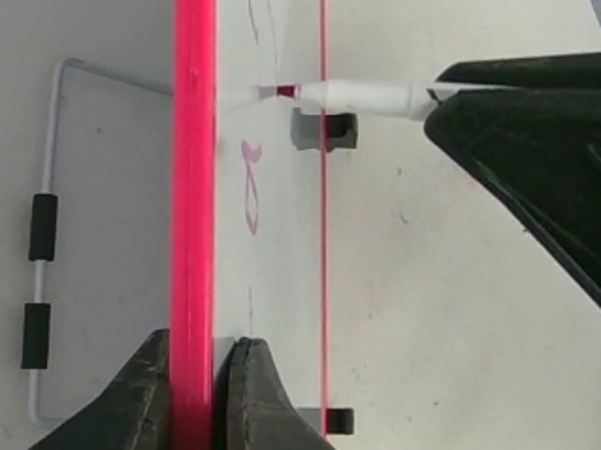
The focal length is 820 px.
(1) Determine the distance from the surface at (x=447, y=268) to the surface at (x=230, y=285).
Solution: 409 mm.
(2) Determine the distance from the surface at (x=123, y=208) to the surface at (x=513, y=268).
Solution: 321 mm.
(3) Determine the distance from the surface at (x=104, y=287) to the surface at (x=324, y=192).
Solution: 148 mm.
